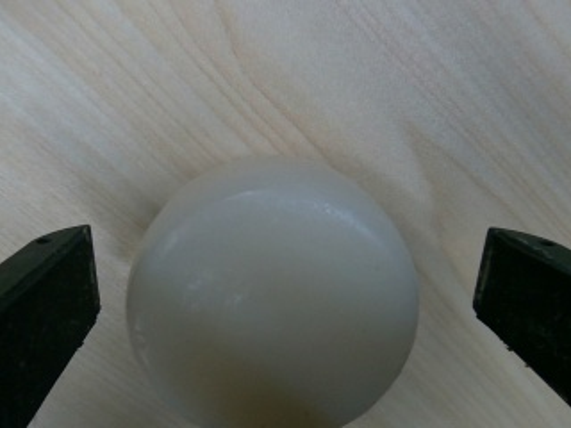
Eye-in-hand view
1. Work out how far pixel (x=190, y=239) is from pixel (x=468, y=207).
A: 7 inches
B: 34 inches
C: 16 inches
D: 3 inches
D
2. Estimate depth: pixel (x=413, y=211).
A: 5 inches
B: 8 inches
A
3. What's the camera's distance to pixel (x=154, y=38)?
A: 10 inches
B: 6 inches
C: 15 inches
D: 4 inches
D
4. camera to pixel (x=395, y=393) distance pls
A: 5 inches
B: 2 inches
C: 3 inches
A
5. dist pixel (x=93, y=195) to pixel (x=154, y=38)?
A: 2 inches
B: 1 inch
A
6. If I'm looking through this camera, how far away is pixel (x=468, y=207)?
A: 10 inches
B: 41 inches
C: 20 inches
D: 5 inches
D
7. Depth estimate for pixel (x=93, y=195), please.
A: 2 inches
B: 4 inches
B
